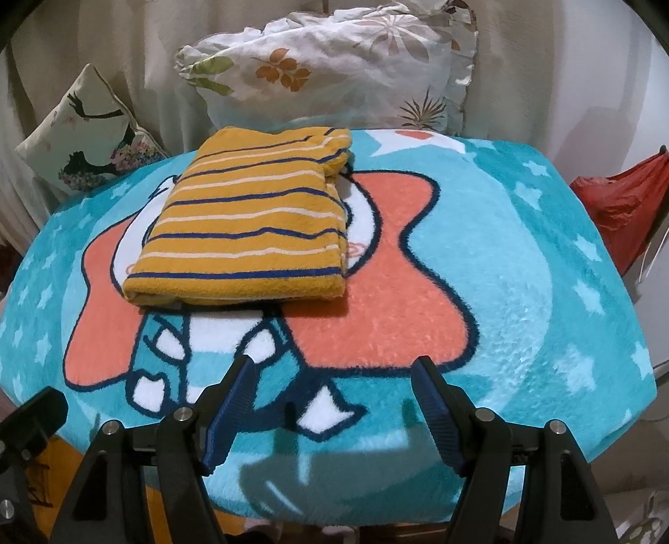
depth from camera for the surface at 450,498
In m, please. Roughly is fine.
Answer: About 0.12 meters
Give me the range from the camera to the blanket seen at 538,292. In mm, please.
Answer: About 207 millimeters
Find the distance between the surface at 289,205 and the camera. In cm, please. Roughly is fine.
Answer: About 22 centimeters
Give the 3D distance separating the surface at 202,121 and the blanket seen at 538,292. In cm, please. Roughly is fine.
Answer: About 61 centimeters
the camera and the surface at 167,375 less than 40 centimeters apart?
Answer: Yes
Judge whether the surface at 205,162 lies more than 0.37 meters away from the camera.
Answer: No
